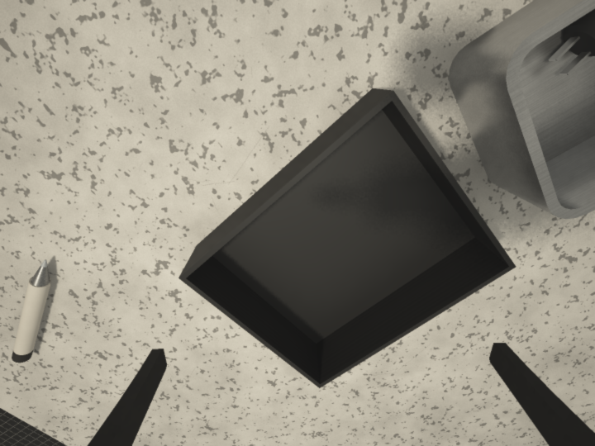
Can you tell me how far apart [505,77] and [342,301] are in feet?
0.672

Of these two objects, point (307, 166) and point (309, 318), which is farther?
point (309, 318)

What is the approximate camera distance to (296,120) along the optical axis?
22.3cm

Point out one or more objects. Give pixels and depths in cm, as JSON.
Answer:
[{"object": "tray", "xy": [348, 244], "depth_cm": 26.3}, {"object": "marker", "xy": [31, 314], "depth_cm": 27.1}]

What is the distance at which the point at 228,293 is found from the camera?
0.248m

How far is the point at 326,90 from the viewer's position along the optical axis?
215 millimetres

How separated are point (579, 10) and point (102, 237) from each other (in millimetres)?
331

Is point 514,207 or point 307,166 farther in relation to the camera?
point 514,207

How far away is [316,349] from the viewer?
0.986ft

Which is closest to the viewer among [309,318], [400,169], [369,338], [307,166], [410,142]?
[307,166]

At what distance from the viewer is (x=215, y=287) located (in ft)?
0.786

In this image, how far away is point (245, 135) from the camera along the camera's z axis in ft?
0.744

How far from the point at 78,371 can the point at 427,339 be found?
35.5 centimetres

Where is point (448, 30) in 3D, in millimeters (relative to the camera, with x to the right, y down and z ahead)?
(97, -124, 202)

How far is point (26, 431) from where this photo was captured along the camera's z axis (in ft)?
4.467

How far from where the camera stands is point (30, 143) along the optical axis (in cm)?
22.5

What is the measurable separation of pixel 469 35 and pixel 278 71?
0.126 meters

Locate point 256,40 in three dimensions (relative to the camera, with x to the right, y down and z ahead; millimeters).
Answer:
(-26, -118, 202)
